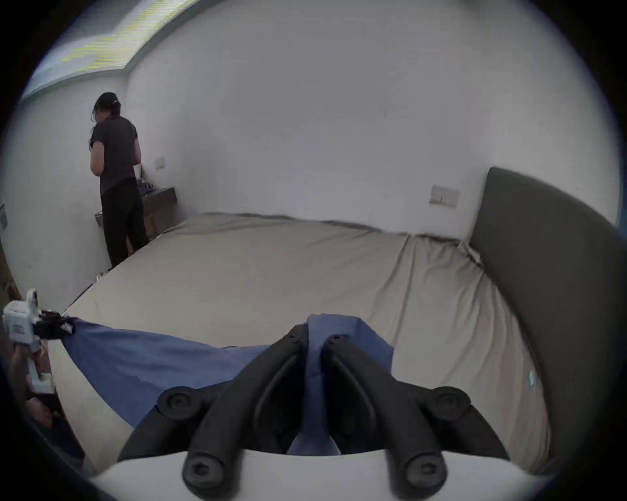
Of point <383, 113> and point <385, 197>, the camera is farther from point <385, 197>.
Point <160, 295> sits 55.4 cm from the camera.
Point <248, 132> has a depth from the camera of 94.6 cm.
The camera is separated from point <270, 228> by 104.6 cm.
Relative to the camera, point <174, 231> sits at a depth of 105.0 cm.
The estimated distance from point <385, 197> to point <377, 191> is 5.7 cm.
